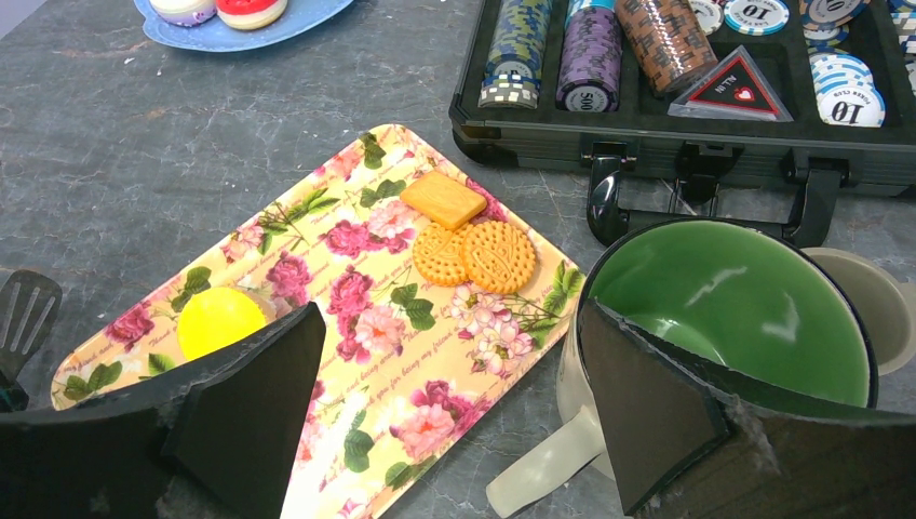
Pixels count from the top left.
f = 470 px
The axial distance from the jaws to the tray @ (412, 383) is 3.8 cm.
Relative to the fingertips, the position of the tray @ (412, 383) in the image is lower.
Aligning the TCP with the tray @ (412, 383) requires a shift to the left.
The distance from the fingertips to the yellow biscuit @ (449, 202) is 17.5 cm.
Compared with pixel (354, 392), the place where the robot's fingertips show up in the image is higher.
